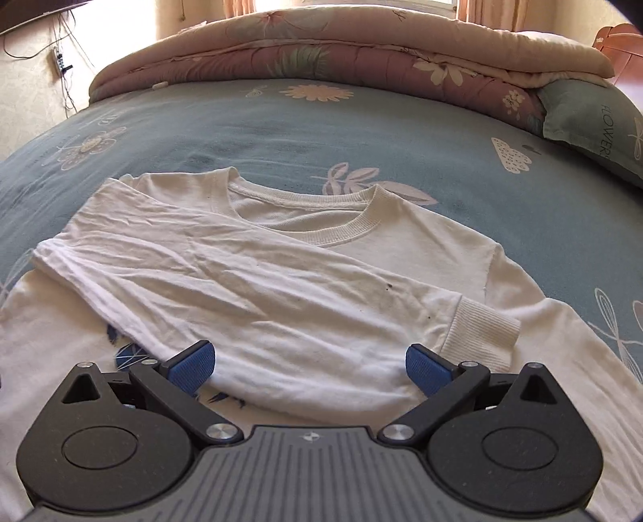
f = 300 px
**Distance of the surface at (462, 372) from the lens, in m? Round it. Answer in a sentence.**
The depth at the surface at (462, 372) is 0.09 m.

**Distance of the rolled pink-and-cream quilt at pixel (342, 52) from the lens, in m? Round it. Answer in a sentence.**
The depth at the rolled pink-and-cream quilt at pixel (342, 52) is 0.58 m.

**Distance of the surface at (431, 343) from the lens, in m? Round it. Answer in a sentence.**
The depth at the surface at (431, 343) is 0.16 m.

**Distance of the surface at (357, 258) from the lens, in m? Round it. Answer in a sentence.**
The depth at the surface at (357, 258) is 0.21 m.

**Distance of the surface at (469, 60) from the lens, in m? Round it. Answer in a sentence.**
The depth at the surface at (469, 60) is 0.50 m.

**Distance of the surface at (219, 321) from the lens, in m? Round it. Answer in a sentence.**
The depth at the surface at (219, 321) is 0.18 m.

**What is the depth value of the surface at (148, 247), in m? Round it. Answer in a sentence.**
From where the picture was taken, the surface at (148, 247) is about 0.23 m away.

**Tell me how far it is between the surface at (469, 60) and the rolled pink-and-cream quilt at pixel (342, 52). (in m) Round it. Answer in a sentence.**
The surface at (469, 60) and the rolled pink-and-cream quilt at pixel (342, 52) are 0.31 m apart.

